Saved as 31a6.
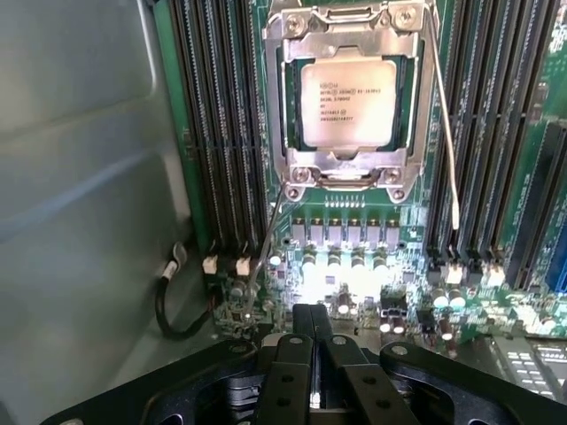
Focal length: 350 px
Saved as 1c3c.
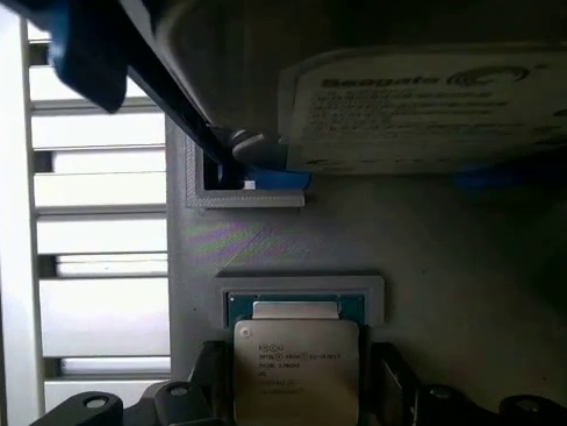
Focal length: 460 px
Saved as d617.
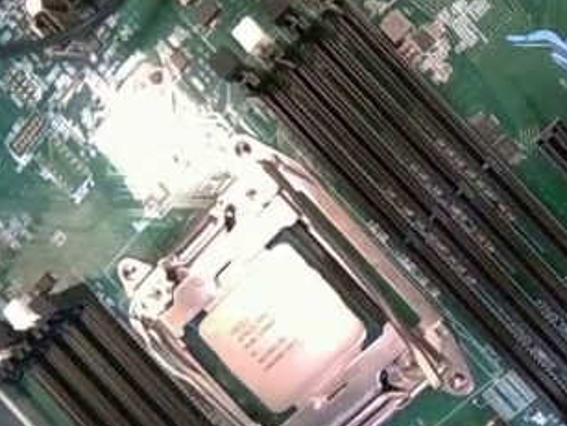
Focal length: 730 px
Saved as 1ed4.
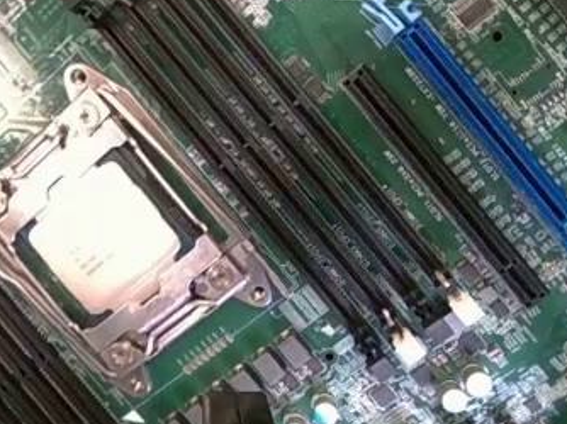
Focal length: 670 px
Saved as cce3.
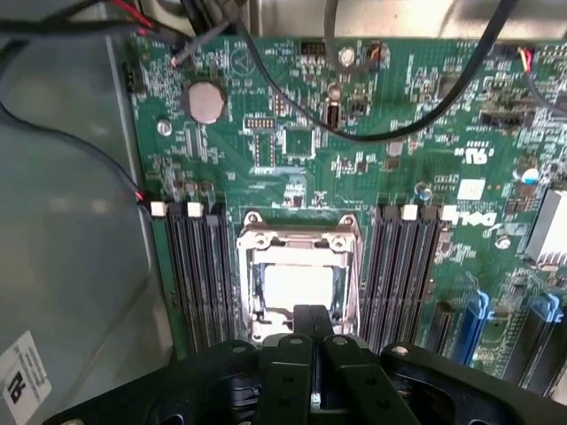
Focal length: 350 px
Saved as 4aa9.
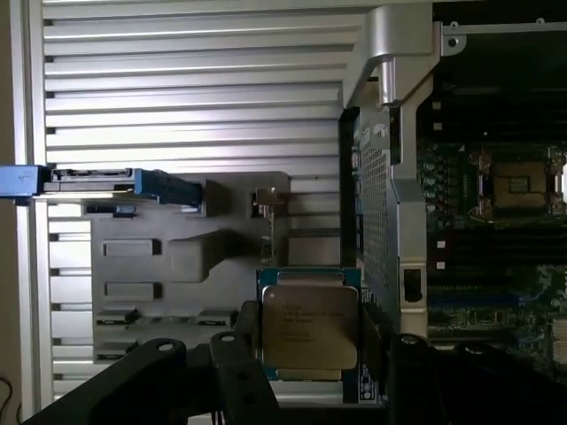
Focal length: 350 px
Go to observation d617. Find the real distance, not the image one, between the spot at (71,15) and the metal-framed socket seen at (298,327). 116 mm
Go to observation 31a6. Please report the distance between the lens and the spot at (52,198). 114 mm
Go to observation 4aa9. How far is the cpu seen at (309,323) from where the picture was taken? 135 mm
